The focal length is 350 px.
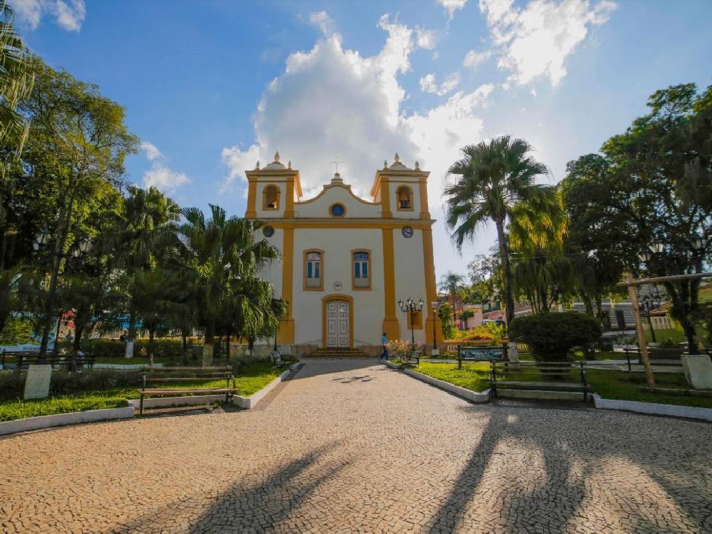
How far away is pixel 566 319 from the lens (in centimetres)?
826

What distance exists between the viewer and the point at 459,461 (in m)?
3.68

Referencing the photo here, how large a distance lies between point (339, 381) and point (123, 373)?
571cm

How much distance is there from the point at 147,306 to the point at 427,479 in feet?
33.0

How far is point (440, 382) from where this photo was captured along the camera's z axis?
8826 mm

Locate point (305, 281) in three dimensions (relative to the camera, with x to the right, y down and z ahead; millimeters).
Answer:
(-3139, 909, 21525)

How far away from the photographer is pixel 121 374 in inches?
342

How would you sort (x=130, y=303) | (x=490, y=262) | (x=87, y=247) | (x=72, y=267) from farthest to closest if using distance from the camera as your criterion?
(x=490, y=262)
(x=72, y=267)
(x=130, y=303)
(x=87, y=247)

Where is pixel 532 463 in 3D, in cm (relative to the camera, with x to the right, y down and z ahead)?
(182, 202, 364)

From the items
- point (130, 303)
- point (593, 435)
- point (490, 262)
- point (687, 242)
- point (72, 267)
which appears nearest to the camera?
point (593, 435)

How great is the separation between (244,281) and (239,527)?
943cm

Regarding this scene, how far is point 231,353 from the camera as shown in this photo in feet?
65.0

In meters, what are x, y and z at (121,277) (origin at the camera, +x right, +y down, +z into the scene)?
(-7.38, 0.34, 10.79)

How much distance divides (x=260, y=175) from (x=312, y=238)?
222 inches

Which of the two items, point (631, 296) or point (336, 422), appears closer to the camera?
point (336, 422)

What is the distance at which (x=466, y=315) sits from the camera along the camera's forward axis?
56.9 m

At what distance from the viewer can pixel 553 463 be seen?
11.9 feet

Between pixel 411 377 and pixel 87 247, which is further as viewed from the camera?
pixel 411 377

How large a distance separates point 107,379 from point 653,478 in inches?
393

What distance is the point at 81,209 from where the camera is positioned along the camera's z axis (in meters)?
14.9

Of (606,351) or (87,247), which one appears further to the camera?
(606,351)

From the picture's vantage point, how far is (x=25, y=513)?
2562mm

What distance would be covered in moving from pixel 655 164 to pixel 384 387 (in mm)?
11914
